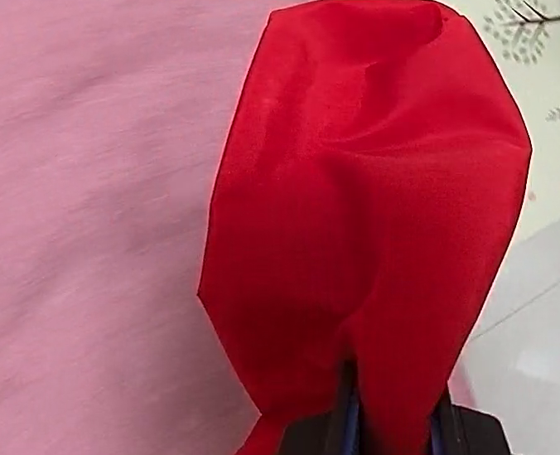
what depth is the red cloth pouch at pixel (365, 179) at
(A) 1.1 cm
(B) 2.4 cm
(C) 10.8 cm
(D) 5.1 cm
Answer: C
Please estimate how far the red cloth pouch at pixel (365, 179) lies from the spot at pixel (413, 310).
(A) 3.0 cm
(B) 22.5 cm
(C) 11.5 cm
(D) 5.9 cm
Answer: A
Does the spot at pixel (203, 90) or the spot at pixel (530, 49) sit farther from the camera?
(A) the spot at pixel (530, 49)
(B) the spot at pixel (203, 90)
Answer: A
